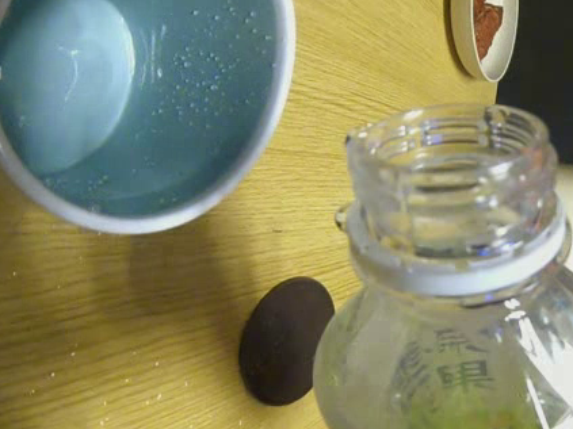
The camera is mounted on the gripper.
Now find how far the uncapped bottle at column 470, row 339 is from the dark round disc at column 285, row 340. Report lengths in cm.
26.9
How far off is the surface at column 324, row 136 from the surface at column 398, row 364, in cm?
27.4
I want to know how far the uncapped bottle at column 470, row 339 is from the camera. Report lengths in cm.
6.8
